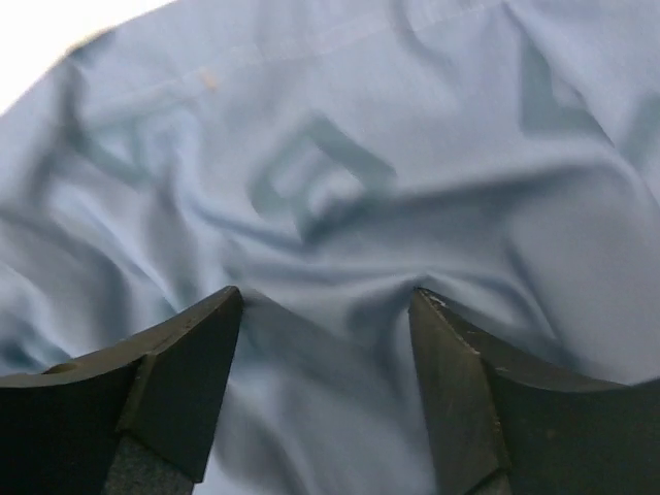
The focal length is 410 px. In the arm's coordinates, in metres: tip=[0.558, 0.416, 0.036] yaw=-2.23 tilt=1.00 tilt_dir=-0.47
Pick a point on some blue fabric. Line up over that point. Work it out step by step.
Blue fabric: pixel (326, 157)
Going straight down, the gripper lands at: (323, 296)
Offset right in the picture ≈ 0.000 m
Offset up in the picture ≈ 0.054 m
Picture right, in the arm's axes = (cos(yaw), sin(yaw)) = (cos(-2.23), sin(-2.23)) = (-0.612, -0.790)
Picture up, in the arm's axes = (-sin(yaw), cos(yaw)) = (0.790, -0.612)
Move = offset right * picture right + offset up * picture up = 0.000 * (-0.612, -0.790) + 0.054 * (0.790, -0.612) = (0.043, -0.033) m
New position = tip + move = (0.558, 0.416) + (0.043, -0.033) = (0.601, 0.383) m
Distance to move = sqrt(0.043^2 + (-0.033)^2) = 0.054 m
Already lined up (within 0.02 m)? 0.054 >= 0.02, so no
